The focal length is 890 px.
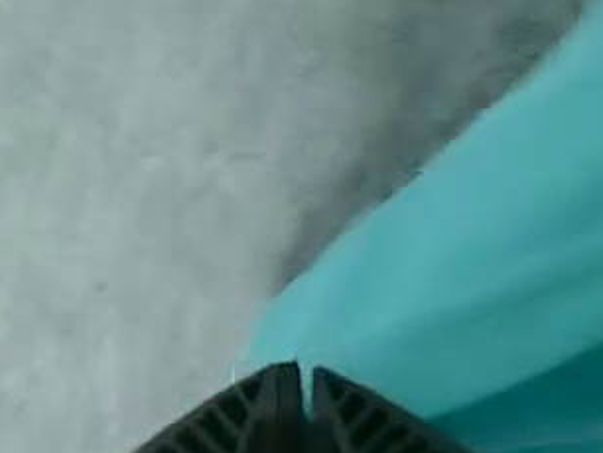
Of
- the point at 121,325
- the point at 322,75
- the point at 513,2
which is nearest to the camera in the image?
the point at 513,2

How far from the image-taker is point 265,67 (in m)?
0.279

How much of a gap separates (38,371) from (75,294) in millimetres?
32

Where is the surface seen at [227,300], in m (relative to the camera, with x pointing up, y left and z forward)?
(-0.023, 0.023, 0.282)

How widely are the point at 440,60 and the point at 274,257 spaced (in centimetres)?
7.8

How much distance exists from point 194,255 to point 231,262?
0.014 meters

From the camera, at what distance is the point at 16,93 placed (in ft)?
1.073

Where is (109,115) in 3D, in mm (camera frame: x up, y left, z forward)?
(38, 65, 307)

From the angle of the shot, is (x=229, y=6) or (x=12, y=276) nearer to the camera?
(x=229, y=6)

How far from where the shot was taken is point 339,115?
0.871 feet

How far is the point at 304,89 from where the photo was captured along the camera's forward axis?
0.271 m

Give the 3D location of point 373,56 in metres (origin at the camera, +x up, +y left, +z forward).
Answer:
(0.050, -0.021, 0.261)

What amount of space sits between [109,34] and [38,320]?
10.2 cm

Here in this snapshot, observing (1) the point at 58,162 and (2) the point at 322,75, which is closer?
(2) the point at 322,75

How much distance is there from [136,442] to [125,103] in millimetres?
113

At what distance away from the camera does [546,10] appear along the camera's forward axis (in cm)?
23.7

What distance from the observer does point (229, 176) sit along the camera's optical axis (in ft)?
0.930

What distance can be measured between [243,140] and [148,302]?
0.207 feet

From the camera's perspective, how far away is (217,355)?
11.16 inches

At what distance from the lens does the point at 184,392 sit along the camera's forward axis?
11.38 inches

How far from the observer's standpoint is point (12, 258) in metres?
0.325

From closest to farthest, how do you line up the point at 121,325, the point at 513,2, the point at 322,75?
the point at 513,2 → the point at 322,75 → the point at 121,325
